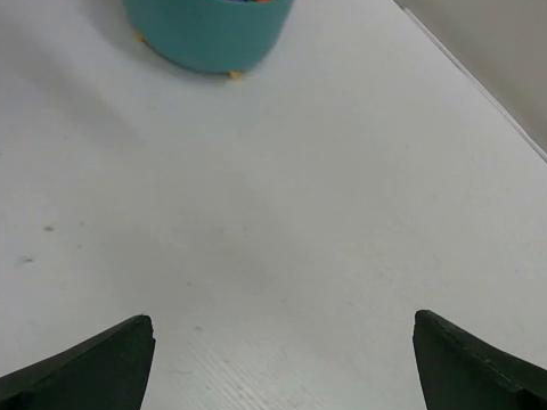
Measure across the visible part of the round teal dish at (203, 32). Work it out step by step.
Physical size ~ 12.2 cm
Edge pixels: (137, 30), (280, 30)
Size in pixels = 280 - 137 = 143 px
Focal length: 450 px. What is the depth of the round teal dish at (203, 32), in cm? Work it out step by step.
Depth = focal length * physical size / size in pixels = 450 * 12.2 / 143 = 38.4 cm
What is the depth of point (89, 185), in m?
0.34
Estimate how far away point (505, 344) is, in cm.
43.1
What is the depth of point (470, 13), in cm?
54.5
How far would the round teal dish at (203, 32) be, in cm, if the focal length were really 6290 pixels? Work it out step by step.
Depth = focal length * physical size / size in pixels = 6290 * 12.2 / 143 = 536.6 cm
